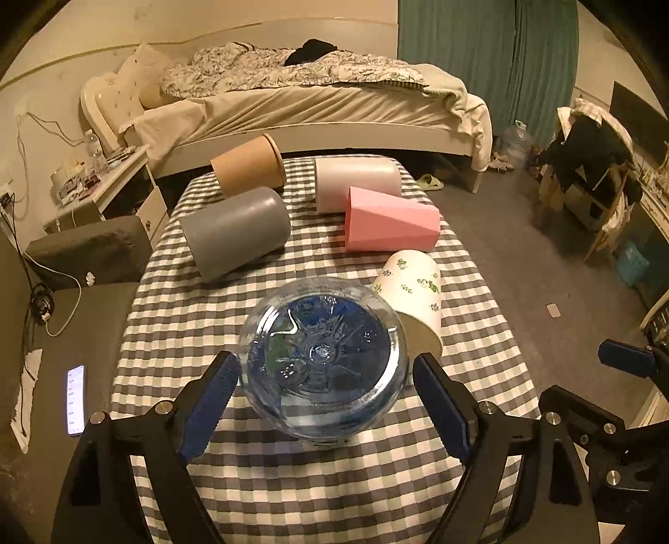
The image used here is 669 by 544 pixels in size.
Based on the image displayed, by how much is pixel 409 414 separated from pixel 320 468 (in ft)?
0.253

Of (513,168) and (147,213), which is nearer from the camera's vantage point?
(147,213)

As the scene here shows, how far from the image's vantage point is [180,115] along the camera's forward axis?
0.872 metres

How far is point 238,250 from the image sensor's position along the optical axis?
0.757 ft

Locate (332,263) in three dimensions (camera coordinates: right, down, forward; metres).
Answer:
(0.008, -0.025, 0.268)

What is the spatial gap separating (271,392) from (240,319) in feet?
0.450

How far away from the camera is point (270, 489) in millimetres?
137

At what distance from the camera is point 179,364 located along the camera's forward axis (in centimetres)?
19.6

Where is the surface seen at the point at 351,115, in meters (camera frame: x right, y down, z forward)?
(0.126, -0.796, 1.001)

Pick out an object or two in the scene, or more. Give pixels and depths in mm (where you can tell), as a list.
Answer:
- clear blue cup [322,364]
- checkered table [188,301]: 237 mm

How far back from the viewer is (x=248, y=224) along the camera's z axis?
0.744 feet

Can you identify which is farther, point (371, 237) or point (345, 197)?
point (345, 197)

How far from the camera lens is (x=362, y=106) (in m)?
0.967

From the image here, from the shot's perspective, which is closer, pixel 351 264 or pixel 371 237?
pixel 371 237

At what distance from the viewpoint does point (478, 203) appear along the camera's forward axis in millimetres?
1287

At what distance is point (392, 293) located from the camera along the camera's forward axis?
16.3 cm

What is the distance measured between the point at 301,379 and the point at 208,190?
38.9 centimetres

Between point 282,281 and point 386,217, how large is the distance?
0.120 metres
